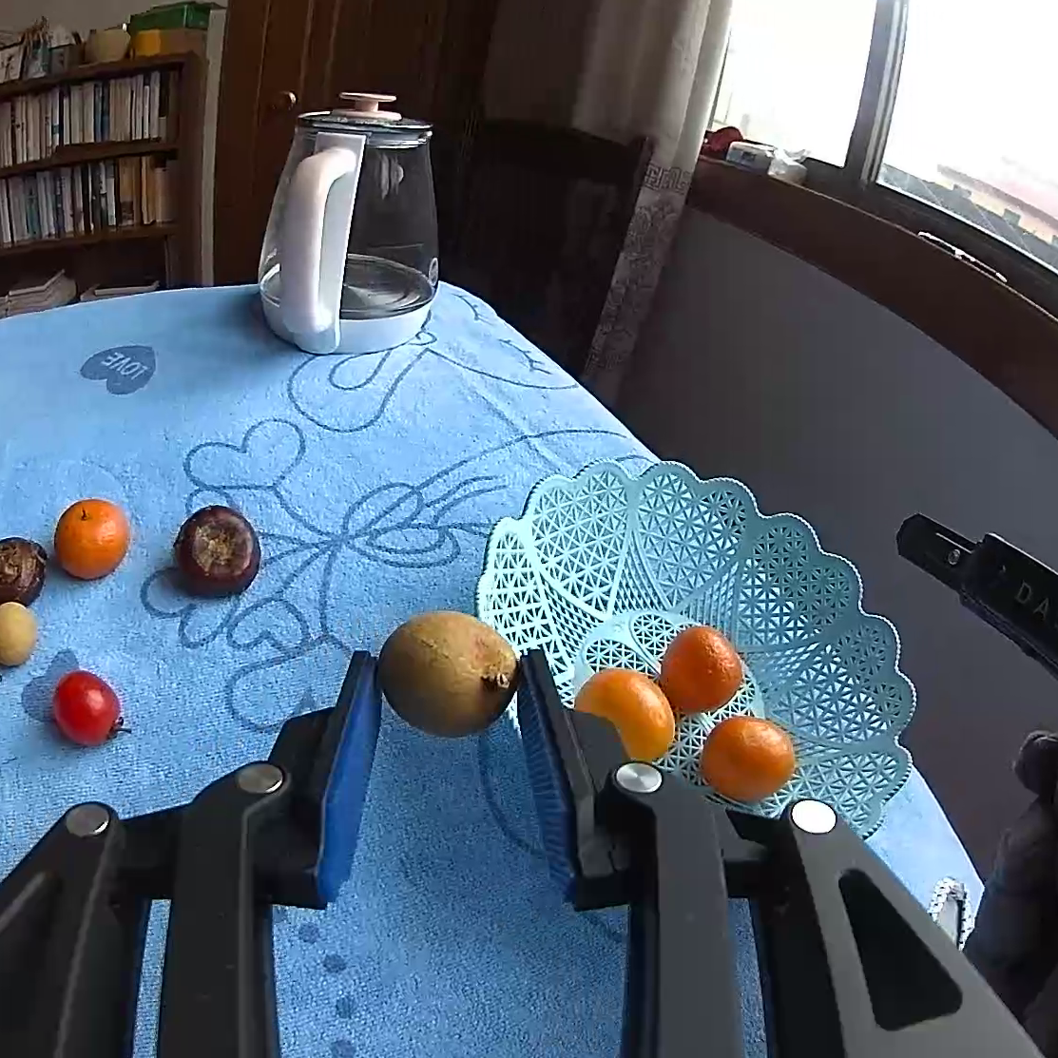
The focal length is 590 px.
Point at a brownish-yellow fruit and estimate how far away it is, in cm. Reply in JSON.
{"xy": [449, 671], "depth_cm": 11.0}
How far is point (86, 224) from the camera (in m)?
1.350
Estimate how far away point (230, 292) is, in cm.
51.0
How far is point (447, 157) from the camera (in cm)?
156.5
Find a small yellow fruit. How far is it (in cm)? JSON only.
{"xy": [11, 633], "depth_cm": 19.9}
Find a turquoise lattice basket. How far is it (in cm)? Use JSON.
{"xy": [817, 584], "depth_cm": 27.0}
